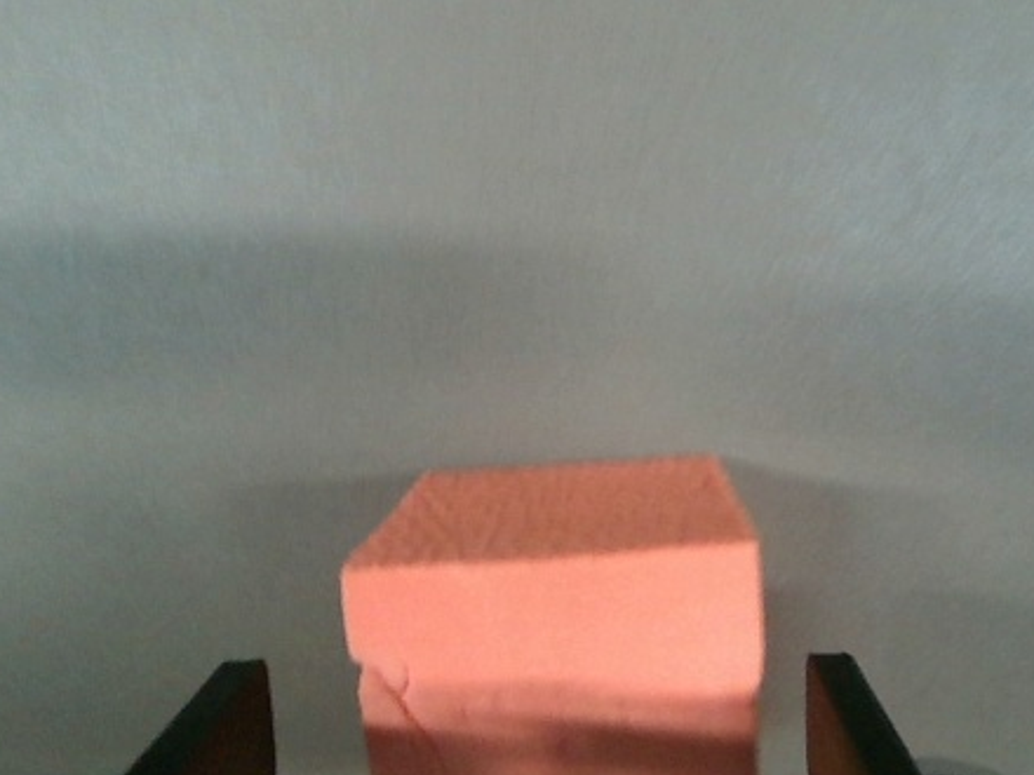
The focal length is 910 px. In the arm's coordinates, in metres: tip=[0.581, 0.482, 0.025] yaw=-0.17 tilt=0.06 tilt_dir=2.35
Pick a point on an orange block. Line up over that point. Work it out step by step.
Orange block: pixel (555, 583)
Spot straight below the gripper: (540, 670)
Offset right in the image ≈ 0.006 m
Offset up in the image ≈ 0.027 m
Image right, in the arm's axes = (cos(yaw), sin(yaw)) = (cos(-0.17), sin(-0.17)) = (0.986, -0.169)
Image up, in the arm's axes = (-sin(yaw), cos(yaw)) = (0.169, 0.986)
Move = offset right × image right + offset up × image up = 0.006 × (0.986, -0.169) + 0.027 × (0.169, 0.986) = (0.010, 0.026) m
Goal = tip + move = (0.581, 0.482) + (0.010, 0.026) = (0.591, 0.508) m
Distance to move = √(0.010² + 0.026²) = 0.028 m
Lined up before moving (within 0.02 m)? 0.028 ≥ 0.02, so no
